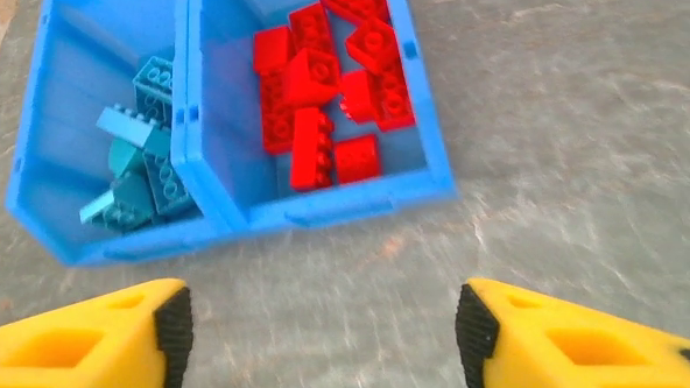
<question>If the gripper sweeps from the far left of the camera view to the far right, does it pass the teal bricks at pixel (138, 155) before or after passing its current position?</question>
<answer>before</answer>
<question>Going left to right through the image, is the red bricks at pixel (324, 85) the first of the red bricks at pixel (324, 85) and the teal bricks at pixel (138, 155) you would count?</question>
<answer>no</answer>
